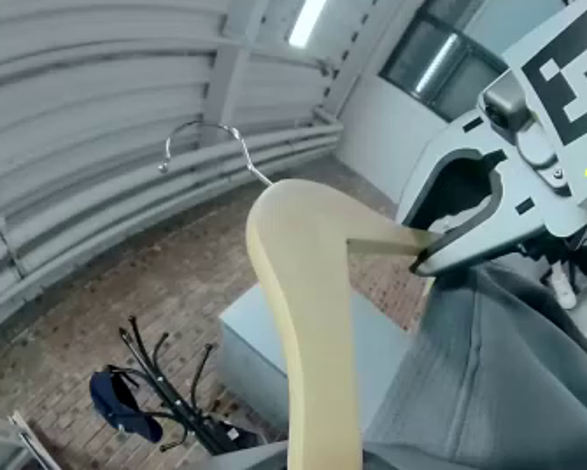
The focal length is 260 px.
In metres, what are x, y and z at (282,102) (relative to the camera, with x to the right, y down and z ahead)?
(-0.119, -1.376, 2.771)

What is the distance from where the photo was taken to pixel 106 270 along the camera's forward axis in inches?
55.07

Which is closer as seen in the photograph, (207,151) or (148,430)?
(148,430)

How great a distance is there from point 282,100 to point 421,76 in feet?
5.411

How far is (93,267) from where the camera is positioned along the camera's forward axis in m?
1.386

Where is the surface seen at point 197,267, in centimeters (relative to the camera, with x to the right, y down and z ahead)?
(-60.8, 18.6, 163.5)

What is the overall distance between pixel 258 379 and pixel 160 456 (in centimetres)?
61.5

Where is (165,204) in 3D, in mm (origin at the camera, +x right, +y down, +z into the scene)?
(-819, -223, 1691)

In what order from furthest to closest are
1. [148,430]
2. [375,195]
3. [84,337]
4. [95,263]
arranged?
[375,195]
[95,263]
[84,337]
[148,430]

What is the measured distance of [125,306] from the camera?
128.8cm

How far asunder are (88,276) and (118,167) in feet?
2.501

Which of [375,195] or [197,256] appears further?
[375,195]

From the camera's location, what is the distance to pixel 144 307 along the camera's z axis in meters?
1.319

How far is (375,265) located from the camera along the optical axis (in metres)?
2.141

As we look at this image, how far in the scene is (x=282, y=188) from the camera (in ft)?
0.423

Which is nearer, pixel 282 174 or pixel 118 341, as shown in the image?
pixel 118 341

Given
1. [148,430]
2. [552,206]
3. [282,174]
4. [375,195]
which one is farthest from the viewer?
[375,195]

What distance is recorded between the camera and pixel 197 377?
69.3 centimetres

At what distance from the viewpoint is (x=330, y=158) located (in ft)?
11.821

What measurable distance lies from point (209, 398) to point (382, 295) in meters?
1.427

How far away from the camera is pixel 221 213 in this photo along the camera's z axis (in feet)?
6.814

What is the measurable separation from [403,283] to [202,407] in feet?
5.911

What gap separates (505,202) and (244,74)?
8.015ft
